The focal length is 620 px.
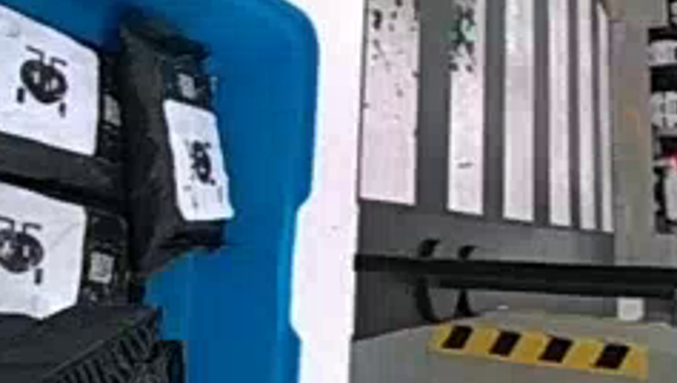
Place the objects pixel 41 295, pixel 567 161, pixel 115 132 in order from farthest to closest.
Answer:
pixel 567 161 > pixel 115 132 > pixel 41 295

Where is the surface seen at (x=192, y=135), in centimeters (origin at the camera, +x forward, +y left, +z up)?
(35.6, 8.2, 3.2)

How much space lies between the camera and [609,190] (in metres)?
5.974

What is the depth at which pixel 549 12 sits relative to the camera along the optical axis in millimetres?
4166

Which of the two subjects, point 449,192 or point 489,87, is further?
point 489,87

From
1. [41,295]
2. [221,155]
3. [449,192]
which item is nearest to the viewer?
[41,295]

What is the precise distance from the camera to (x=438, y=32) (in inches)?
101.88

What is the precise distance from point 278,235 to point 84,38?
15.9 cm

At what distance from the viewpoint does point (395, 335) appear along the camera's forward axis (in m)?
2.227

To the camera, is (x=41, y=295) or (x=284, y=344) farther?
(x=284, y=344)

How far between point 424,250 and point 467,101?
815 millimetres

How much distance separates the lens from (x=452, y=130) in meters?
2.692

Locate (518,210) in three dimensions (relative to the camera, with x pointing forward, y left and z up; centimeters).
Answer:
(347.3, -102.2, -10.2)

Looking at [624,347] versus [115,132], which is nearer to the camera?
[115,132]

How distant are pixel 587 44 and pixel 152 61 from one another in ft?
17.976

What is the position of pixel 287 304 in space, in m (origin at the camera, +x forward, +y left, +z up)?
(0.393, 0.031, -0.068)

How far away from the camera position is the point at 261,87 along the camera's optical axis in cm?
40.6

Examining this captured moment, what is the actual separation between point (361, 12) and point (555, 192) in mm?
3884

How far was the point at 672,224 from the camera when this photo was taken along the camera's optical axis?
676.2 centimetres

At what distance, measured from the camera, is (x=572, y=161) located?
4648 mm

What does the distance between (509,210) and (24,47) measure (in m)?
3.247

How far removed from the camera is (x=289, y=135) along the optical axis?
1.305 feet

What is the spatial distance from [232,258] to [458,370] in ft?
7.081
